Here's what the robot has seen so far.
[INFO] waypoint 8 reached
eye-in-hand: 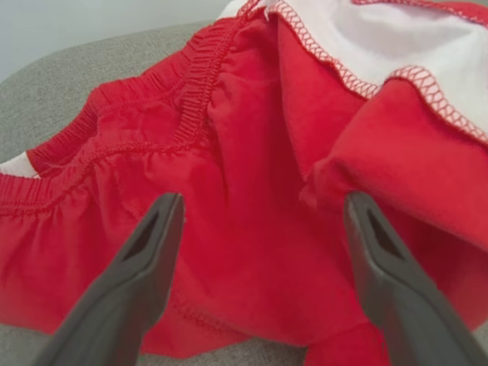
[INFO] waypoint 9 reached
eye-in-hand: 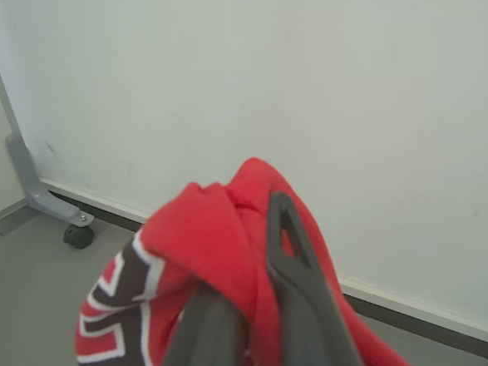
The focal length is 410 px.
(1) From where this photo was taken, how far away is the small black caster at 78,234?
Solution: 36.7 inches or so.
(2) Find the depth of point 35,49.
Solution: Depth: 34.1 inches.
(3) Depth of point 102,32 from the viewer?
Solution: Somewhere near 29.2 inches.
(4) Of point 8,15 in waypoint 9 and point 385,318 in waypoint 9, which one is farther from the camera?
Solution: I'd go with point 8,15 in waypoint 9.
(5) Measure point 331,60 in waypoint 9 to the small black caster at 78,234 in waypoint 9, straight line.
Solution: That's roughly 27.1 inches.
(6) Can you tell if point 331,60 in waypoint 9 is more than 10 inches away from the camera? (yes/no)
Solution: Yes
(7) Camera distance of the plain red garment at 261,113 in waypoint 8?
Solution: 6.0 inches.
